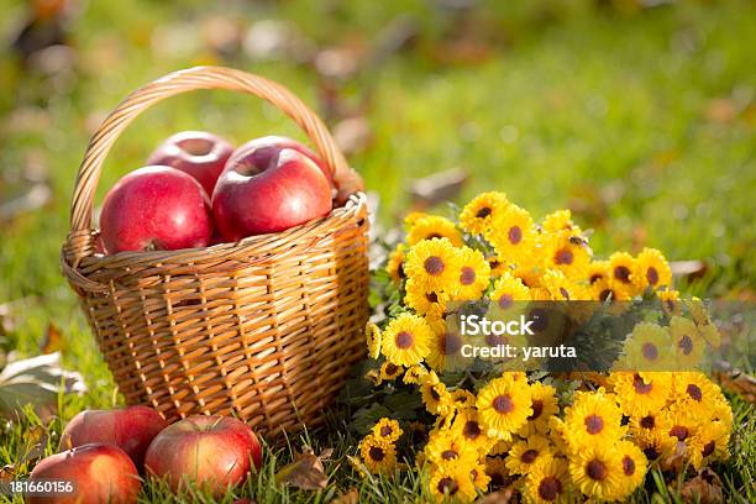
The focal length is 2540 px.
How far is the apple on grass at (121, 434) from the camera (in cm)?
164.8
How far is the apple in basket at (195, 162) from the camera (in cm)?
174.5
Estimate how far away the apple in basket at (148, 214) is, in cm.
165.7
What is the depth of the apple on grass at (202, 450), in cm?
160.4
